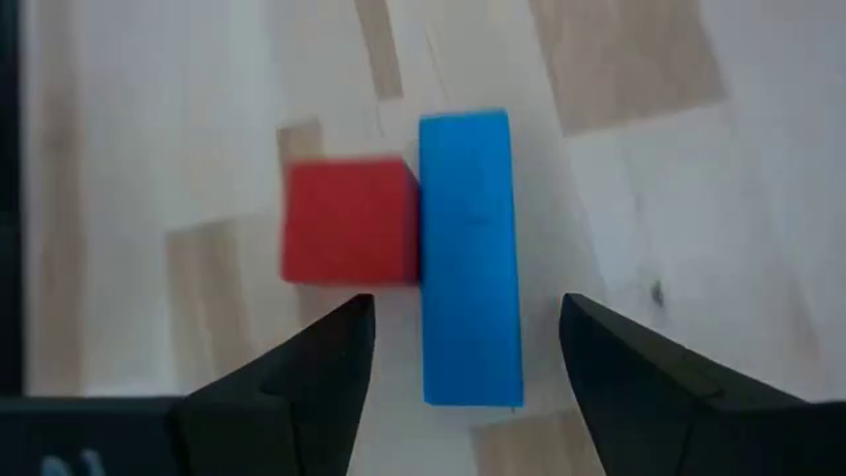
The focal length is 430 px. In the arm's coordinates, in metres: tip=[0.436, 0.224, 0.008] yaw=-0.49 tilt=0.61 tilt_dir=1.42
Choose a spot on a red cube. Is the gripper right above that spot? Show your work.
Red cube: at (349, 221)
Spot straight below the gripper: (473, 314)
Error right in the image: about -0.026 m
Error up in the image: about 0.021 m
Image right, in the arm's axes = (cos(yaw), sin(yaw)) = (cos(-0.49), sin(-0.49)) = (0.882, -0.471)
Image up, in the arm's axes = (-sin(yaw), cos(yaw)) = (0.471, 0.882)
Move = error right * image right + error up * image up = -0.026 * (0.882, -0.471) + 0.021 * (0.471, 0.882) = (-0.013, 0.031) m
Goal = tip + move = (0.436, 0.224) + (-0.013, 0.031) = (0.423, 0.255) m
Distance to move = sqrt((-0.013)^2 + 0.031^2) = 0.034 m
Lined up (within 0.02 m)? 0.034 >= 0.02, so no
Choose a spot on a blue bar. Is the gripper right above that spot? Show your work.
Blue bar: at (465, 259)
Spot straight below the gripper: (473, 314)
Error right in the image: about -0.001 m
Error up in the image: about 0.014 m
Image right, in the arm's axes = (cos(yaw), sin(yaw)) = (cos(-0.49), sin(-0.49)) = (0.882, -0.471)
Image up, in the arm's axes = (-sin(yaw), cos(yaw)) = (0.471, 0.882)
Move = error right * image right + error up * image up = -0.001 * (0.882, -0.471) + 0.014 * (0.471, 0.882) = (0.006, 0.013) m
Goal = tip + move = (0.436, 0.224) + (0.006, 0.013) = (0.442, 0.237) m
Distance to move = sqrt(0.006^2 + 0.013^2) = 0.014 m
Lined up (within 0.02 m)? 0.014 < 0.02, so yes
